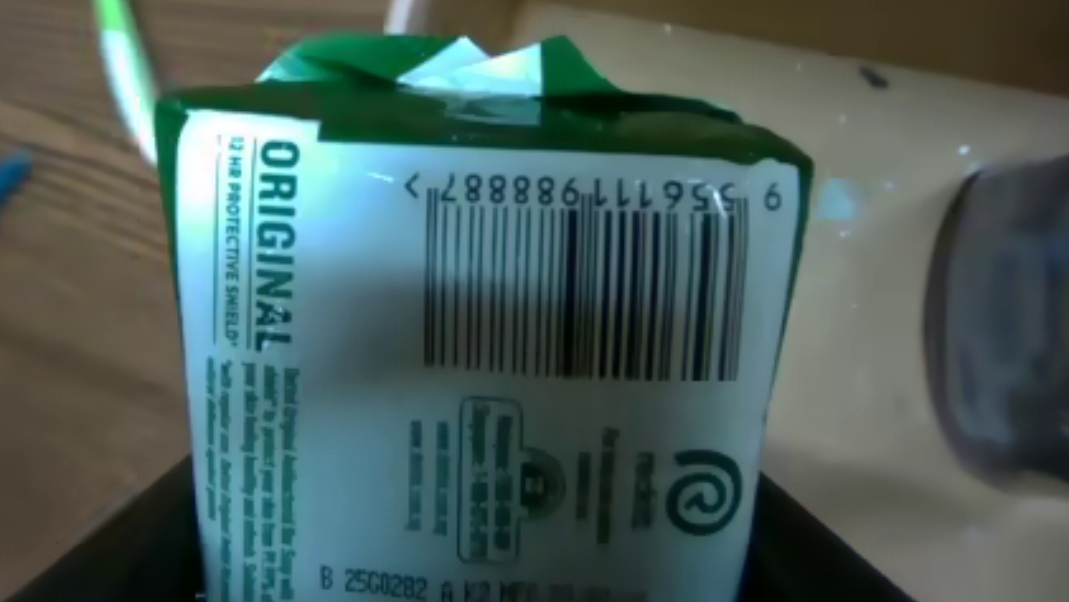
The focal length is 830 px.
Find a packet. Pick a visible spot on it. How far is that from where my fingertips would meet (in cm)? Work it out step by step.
Where the fingertips would meet: at (455, 487), depth ≈ 9.5 cm
Packet: at (491, 237), depth ≈ 6.8 cm
Ahead = object depth - fingertip depth = 6.8 - 9.5 = -2.7 cm
Right of the fingertips ≈ 0.3 cm
Down from the fingertips ≈ -3.1 cm
Distance = √(ahead² + right² + down²) = √((-2.7)² + 0.3² + (-3.1)²) = 4.1 cm
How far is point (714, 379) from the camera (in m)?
0.07
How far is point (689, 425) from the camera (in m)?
0.07
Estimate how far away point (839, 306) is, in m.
0.23
